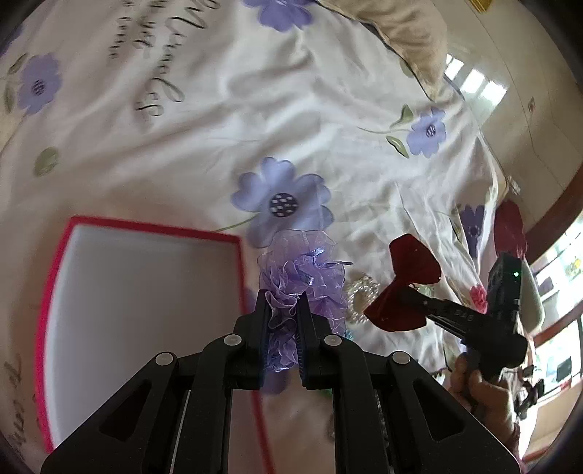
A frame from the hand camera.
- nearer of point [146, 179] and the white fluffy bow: white fluffy bow not visible
